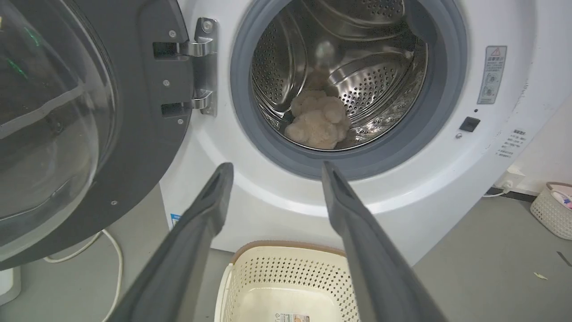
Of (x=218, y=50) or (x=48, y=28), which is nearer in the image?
(x=48, y=28)

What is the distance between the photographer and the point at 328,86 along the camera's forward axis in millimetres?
702

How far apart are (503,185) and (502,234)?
0.871 ft

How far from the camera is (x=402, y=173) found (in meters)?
0.39

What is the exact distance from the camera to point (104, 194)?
0.962 ft

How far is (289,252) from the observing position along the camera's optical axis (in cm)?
48.7

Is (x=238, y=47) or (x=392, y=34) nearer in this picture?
(x=238, y=47)

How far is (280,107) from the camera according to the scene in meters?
0.74

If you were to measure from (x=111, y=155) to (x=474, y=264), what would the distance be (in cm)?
102.3

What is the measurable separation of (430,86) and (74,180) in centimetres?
47.1

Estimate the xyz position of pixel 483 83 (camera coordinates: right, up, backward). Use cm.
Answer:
(28.5, 10.1, -29.1)

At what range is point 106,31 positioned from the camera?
20.7 cm

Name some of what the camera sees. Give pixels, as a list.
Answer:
- small white basket (553,209)

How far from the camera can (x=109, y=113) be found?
0.25 m

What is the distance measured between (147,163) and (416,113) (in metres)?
0.43

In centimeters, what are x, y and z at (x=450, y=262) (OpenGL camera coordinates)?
(55.2, -34.9, -68.1)

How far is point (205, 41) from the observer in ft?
0.97

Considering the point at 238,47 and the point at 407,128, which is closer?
the point at 238,47
